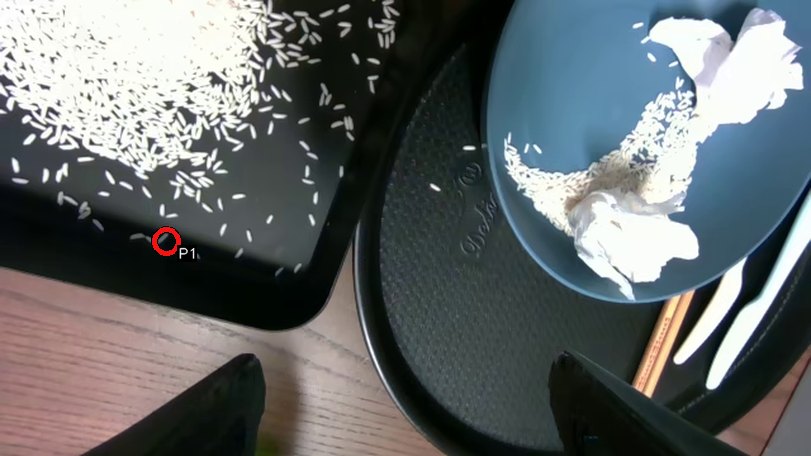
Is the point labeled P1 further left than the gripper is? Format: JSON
{"answer": true}
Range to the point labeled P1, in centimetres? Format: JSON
{"answer_cm": 20.8}
